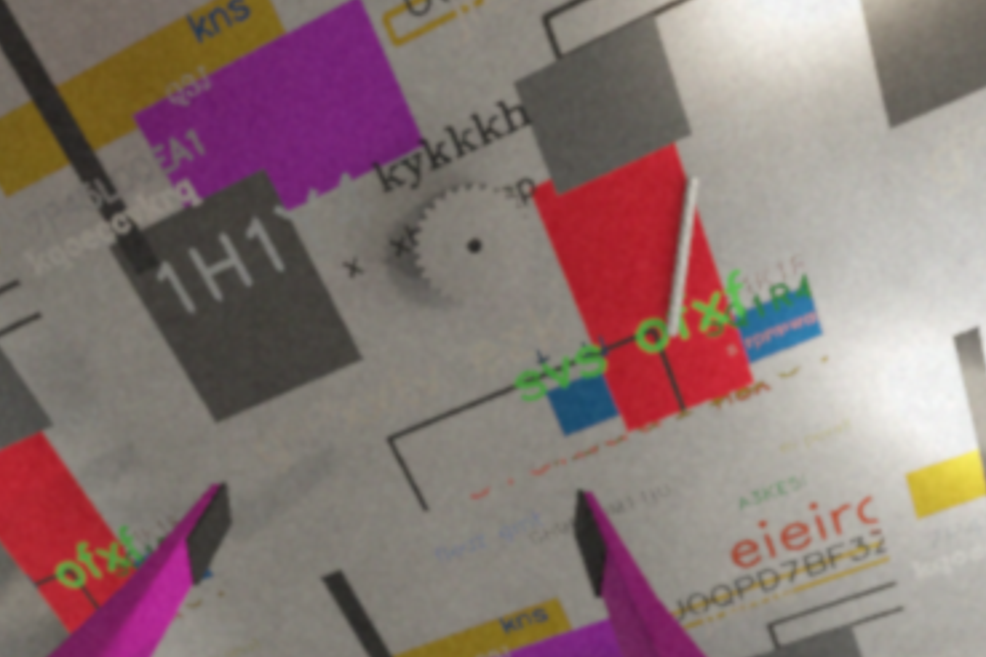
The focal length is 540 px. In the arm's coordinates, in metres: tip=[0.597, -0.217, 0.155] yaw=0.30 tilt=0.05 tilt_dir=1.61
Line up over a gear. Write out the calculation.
Gear: pixel (463, 223)
Spot straight below the gripper: (415, 354)
Error right in the image ≈ 0.022 m
Error up in the image ≈ 0.068 m
Image right, in the arm's axes = (cos(yaw), sin(yaw)) = (cos(0.30), sin(0.30)) = (0.955, 0.296)
Image up, in the arm's axes = (-sin(yaw), cos(yaw)) = (-0.296, 0.955)
Move = error right × image right + error up × image up = 0.022 × (0.955, 0.296) + 0.068 × (-0.296, 0.955) = (0.001, 0.071) m
New position = tip + move = (0.597, -0.217) + (0.001, 0.071) = (0.598, -0.146) m
Distance to move = √(0.001² + 0.071²) = 0.071 m
Lined up before moving (within 0.02 m)? 0.071 ≥ 0.02, so no
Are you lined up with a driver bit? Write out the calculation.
Driver bit: pixel (682, 255)
Spot straight below the gripper: (415, 354)
Error right in the image ≈ 0.124 m
Error up in the image ≈ 0.052 m
Image right, in the arm's axes = (cos(yaw), sin(yaw)) = (cos(0.30), sin(0.30)) = (0.955, 0.296)
Image up, in the arm's axes = (-sin(yaw), cos(yaw)) = (-0.296, 0.955)
Move = error right × image right + error up × image up = 0.124 × (0.955, 0.296) + 0.052 × (-0.296, 0.955) = (0.103, 0.086) m
New position = tip + move = (0.597, -0.217) + (0.103, 0.086) = (0.700, -0.131) m
Distance to move = √(0.103² + 0.086²) = 0.134 m
Lined up (within 0.02 m)? 0.134 ≥ 0.02, so no
